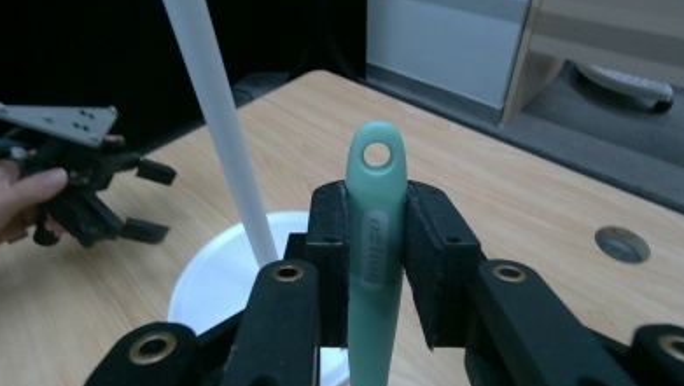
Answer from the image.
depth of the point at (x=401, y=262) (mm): 116
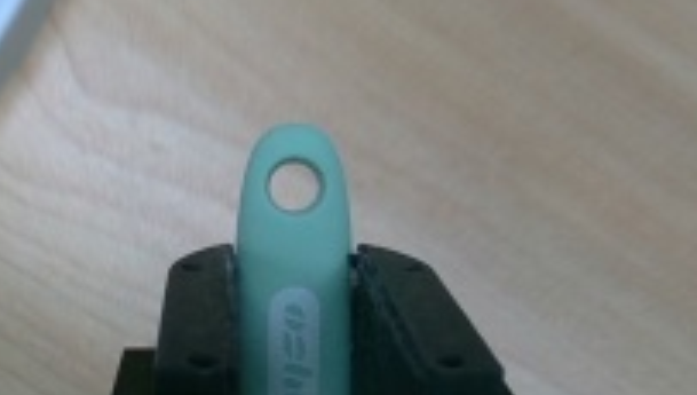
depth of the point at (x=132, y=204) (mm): 160
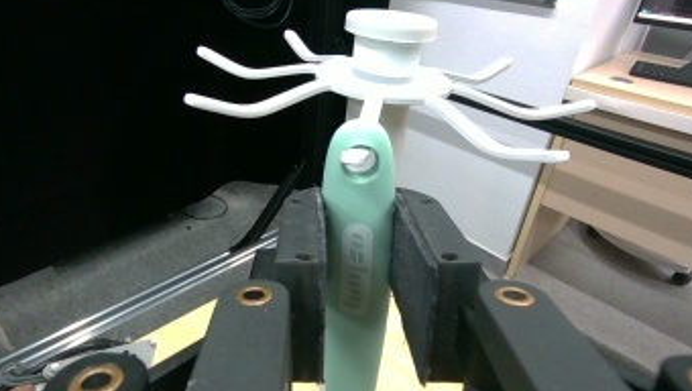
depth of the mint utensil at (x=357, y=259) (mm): 110
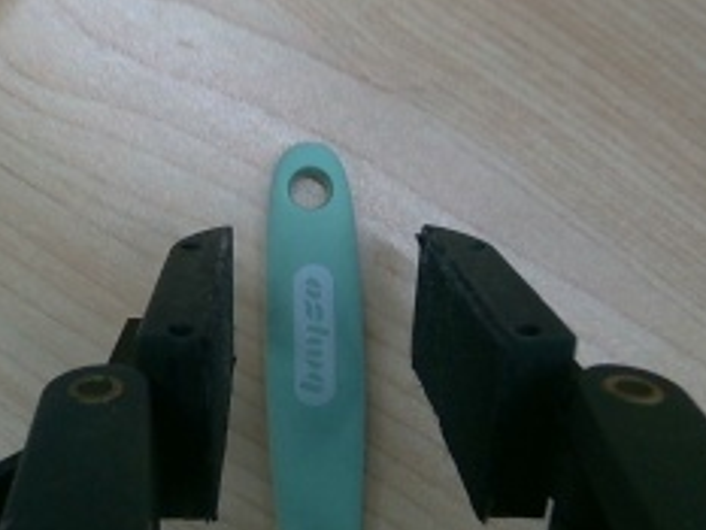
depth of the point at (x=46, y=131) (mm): 121
